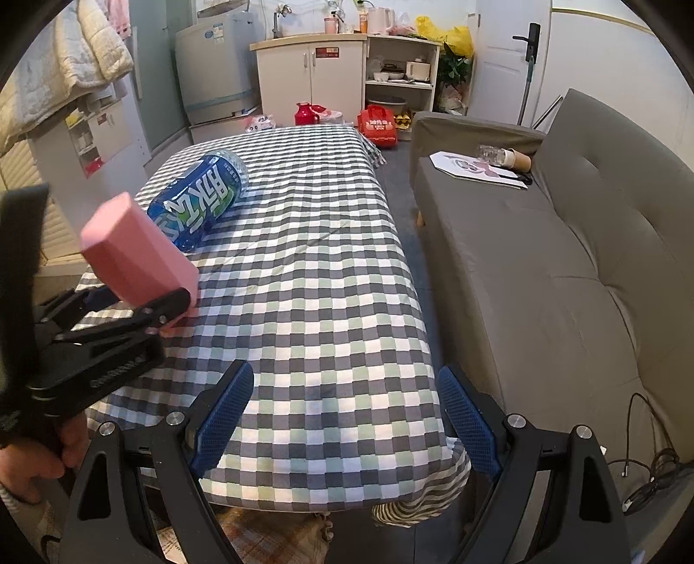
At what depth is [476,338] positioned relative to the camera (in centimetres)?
44.0

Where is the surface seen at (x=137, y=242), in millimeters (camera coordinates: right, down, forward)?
(-130, -30, 126)

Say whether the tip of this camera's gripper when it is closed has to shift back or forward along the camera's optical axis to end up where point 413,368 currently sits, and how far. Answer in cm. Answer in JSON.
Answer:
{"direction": "forward", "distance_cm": 3.5}

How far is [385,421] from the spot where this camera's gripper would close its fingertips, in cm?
4.9

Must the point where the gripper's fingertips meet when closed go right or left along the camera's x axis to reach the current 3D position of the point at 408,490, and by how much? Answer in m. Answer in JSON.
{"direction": "right", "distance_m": 0.035}

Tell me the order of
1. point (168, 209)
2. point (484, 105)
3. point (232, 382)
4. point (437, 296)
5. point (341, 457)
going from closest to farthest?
point (232, 382) → point (341, 457) → point (168, 209) → point (437, 296) → point (484, 105)

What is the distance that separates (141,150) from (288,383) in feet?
5.629

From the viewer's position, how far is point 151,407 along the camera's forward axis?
0.466 ft

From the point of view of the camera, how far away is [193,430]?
0.205 ft

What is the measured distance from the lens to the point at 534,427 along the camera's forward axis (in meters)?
0.061

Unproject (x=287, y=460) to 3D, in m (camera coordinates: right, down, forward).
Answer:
(-0.034, 0.098, 0.131)

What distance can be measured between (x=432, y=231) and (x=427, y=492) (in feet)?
2.225

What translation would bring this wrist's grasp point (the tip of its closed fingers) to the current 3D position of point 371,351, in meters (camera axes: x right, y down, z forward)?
(0.015, 0.003, 0.043)

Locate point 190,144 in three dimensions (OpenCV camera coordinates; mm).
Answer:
(-1186, -1115, 1540)

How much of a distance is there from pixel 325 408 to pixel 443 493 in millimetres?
114

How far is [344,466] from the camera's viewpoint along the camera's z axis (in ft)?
0.424

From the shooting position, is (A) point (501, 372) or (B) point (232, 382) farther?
(A) point (501, 372)

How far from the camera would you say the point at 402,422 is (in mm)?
143

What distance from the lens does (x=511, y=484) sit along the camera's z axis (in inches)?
1.73

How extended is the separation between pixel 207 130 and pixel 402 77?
1.451 meters

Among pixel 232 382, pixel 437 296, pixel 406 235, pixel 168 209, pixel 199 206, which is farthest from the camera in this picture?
pixel 406 235

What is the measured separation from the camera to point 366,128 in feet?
4.743

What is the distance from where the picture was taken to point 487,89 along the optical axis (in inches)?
46.67

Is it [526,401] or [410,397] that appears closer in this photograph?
[410,397]

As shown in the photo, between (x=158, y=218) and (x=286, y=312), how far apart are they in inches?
5.93

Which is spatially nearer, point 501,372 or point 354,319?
point 354,319

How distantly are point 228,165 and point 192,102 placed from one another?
187.4 centimetres
